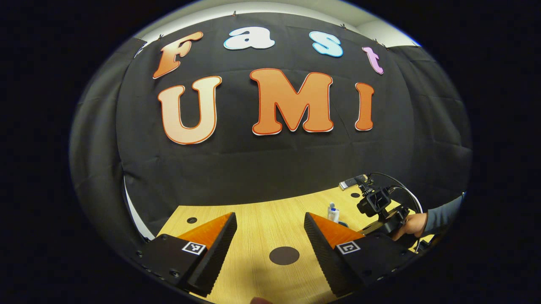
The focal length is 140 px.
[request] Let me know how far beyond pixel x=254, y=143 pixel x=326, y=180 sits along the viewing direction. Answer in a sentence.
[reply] Pixel x=326, y=180 is farther by 0.151 meters.
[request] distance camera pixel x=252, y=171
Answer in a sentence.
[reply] It's roughly 0.631 meters from the lens.
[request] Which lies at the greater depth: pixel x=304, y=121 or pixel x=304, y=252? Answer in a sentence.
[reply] Pixel x=304, y=121 is further away.
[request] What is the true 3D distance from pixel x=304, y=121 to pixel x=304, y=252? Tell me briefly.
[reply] 0.617 meters
